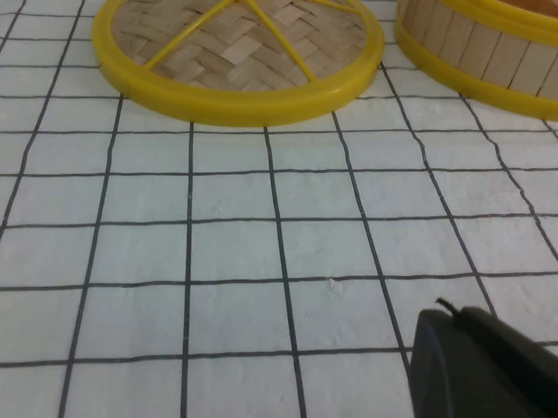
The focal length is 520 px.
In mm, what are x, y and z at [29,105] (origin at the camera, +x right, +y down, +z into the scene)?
(-163, -68, 337)

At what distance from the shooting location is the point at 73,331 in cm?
22.7

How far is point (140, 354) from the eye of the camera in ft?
0.728

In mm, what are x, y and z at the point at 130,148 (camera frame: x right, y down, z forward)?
(-91, -37, 316)

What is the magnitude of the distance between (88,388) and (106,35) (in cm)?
26.1

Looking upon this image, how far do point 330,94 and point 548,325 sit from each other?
187 mm

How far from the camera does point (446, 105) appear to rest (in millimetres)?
379

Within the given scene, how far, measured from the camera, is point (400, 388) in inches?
8.82

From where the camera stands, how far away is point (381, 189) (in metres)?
0.310

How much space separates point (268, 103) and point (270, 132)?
0.019 metres

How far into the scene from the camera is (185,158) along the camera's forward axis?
0.314m

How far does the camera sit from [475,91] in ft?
1.259

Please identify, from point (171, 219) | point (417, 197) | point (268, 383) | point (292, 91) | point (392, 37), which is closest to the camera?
point (268, 383)

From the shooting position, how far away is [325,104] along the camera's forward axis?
35.3cm

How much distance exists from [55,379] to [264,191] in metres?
0.146

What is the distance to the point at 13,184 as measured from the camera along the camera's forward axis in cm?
28.6

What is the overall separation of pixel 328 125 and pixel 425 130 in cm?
6.4

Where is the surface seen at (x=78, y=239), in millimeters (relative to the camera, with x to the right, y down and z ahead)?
(-103, 16, 263)

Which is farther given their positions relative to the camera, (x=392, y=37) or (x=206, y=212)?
(x=392, y=37)

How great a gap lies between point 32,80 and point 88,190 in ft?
0.408

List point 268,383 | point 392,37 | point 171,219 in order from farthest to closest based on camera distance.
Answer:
point 392,37 > point 171,219 > point 268,383

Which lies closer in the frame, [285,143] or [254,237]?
[254,237]

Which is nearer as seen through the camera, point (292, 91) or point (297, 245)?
point (297, 245)
